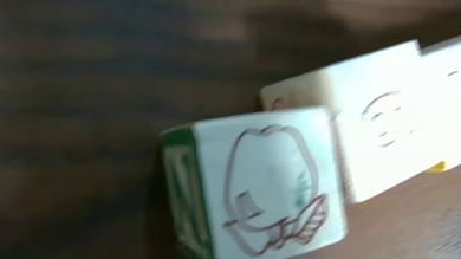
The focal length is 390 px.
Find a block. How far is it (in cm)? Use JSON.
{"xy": [250, 162], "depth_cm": 7.4}
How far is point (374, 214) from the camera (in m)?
0.123
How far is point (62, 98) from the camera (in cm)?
8.7
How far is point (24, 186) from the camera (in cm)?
8.4
